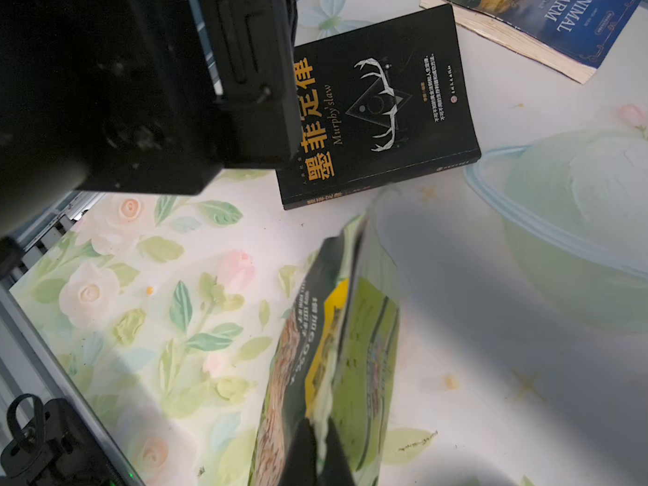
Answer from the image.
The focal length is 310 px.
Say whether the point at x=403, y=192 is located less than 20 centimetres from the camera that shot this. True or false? False.
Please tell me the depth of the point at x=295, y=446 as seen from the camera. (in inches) Close to 3.0 inches.
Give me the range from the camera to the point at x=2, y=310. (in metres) Roughly 0.317 metres.
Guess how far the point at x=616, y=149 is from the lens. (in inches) I'd estimate 13.3 inches.
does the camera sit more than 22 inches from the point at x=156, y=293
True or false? False.
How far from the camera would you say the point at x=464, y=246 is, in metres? It's roughly 0.315 metres from the lens.
